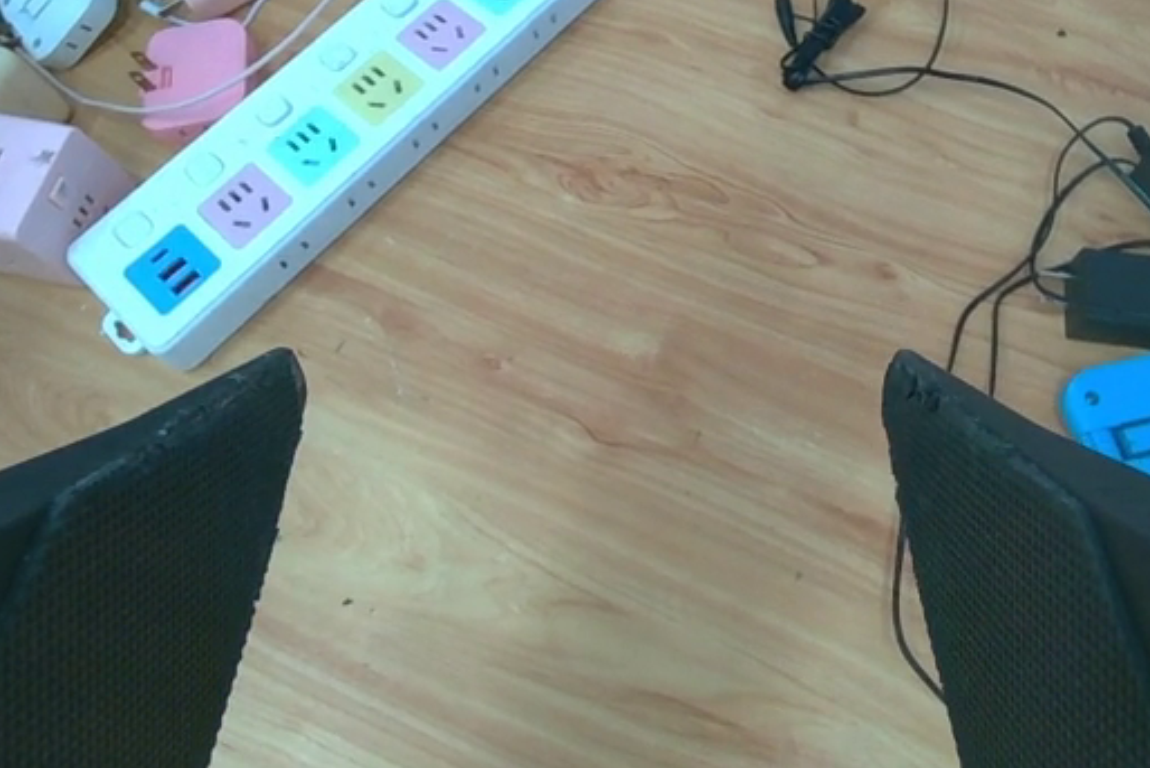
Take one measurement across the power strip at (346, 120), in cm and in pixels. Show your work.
True size ≈ 8.4 cm
Edges: (290, 58), (400, 180)
Size in pixels = √((400 − 290)² + (180 − 58)²) = 164 px
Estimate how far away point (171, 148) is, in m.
0.497
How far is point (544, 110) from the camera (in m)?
0.491
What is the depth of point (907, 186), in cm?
45.8
